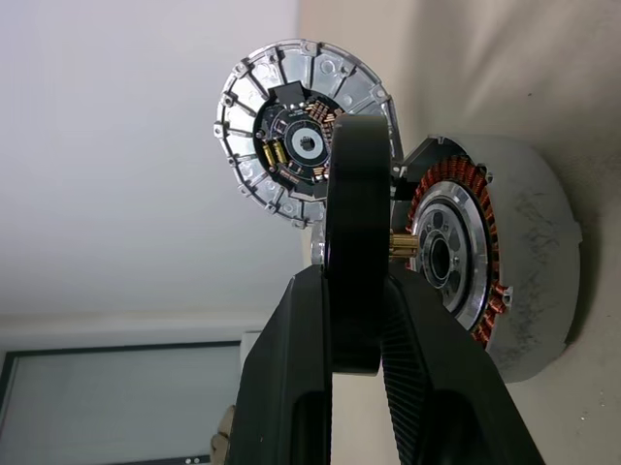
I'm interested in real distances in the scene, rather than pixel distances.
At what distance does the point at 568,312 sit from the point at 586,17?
3.34 inches

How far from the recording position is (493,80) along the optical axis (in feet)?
0.488

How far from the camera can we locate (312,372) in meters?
0.061

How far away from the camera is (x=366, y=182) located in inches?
3.49

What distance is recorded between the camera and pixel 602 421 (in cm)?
10.8

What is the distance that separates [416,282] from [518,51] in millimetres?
105

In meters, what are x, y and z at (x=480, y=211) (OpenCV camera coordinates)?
(0.055, -0.007, 0.120)

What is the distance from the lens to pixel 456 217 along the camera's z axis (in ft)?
0.446

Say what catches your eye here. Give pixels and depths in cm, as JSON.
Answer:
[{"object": "rotor", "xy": [354, 263], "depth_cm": 8.5}, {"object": "housing", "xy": [509, 292], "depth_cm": 10.8}]

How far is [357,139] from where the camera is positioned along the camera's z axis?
0.312ft

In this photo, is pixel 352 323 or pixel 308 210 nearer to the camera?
pixel 352 323

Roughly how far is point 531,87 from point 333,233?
97 millimetres

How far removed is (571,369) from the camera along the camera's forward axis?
0.118 meters

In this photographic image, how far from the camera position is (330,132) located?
182 mm

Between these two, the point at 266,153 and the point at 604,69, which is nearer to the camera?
the point at 604,69

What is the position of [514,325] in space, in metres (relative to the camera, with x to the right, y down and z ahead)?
(0.061, 0.027, 0.111)

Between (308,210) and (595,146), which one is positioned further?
(308,210)
